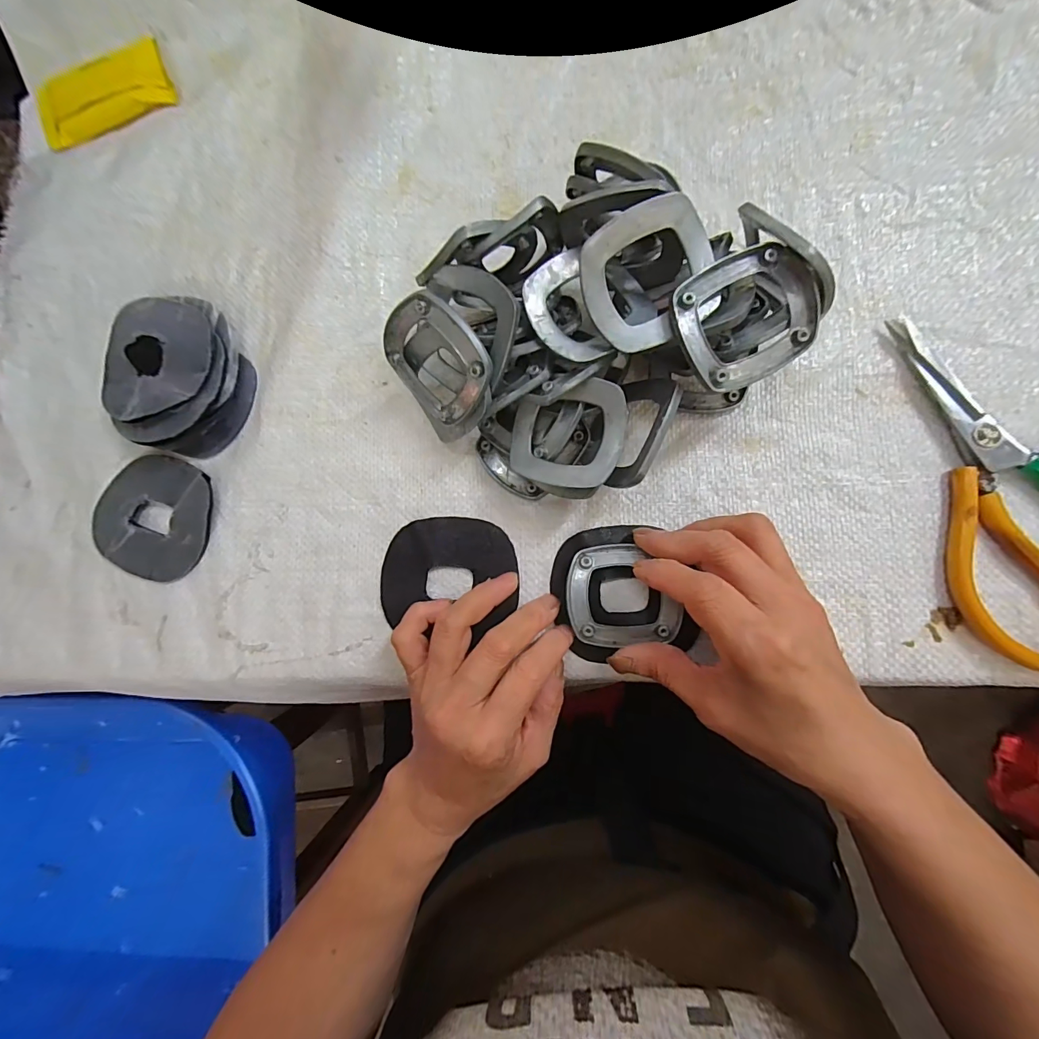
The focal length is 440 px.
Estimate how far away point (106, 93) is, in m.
0.308
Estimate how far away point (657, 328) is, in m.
0.198
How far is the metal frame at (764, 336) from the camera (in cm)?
20.0
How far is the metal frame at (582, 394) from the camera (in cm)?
22.9
